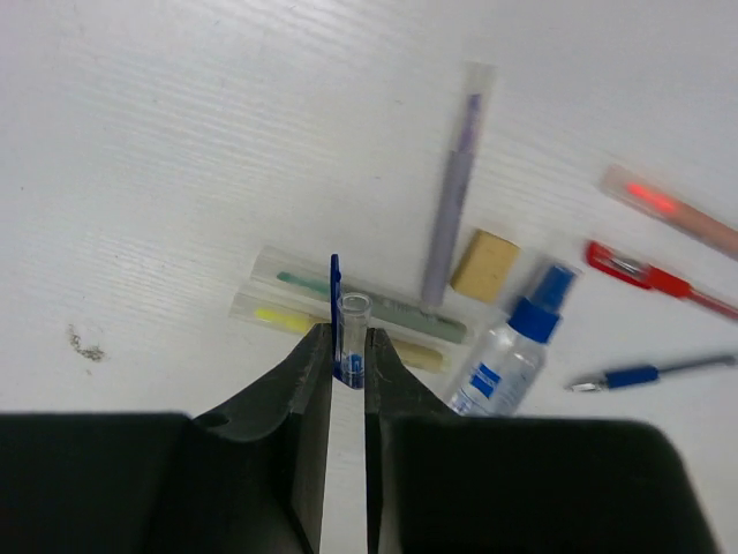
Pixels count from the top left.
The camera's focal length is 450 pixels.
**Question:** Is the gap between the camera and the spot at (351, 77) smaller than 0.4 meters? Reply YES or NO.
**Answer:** YES

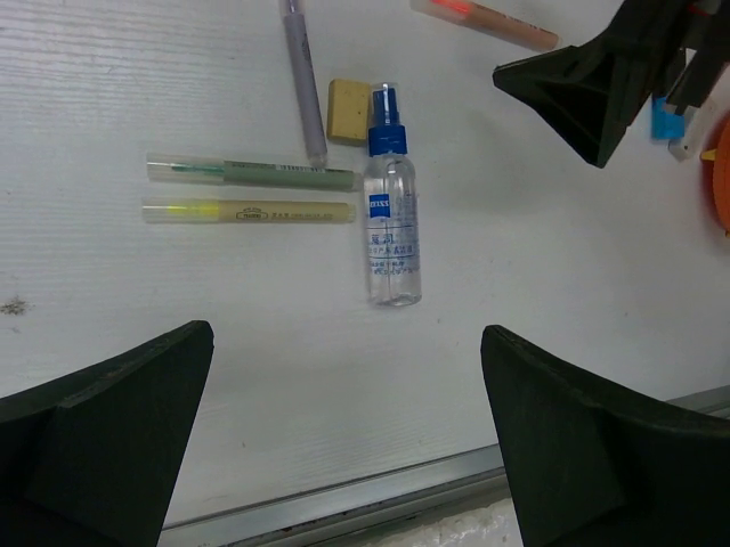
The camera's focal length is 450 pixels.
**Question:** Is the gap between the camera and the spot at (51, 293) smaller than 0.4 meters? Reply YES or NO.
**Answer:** YES

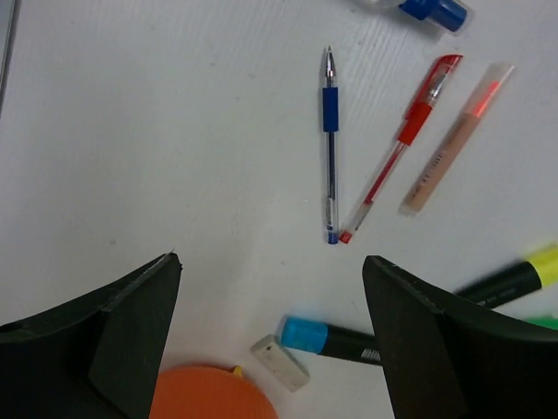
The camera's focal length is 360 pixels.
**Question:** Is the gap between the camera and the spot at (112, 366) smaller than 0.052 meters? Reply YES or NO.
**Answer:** NO

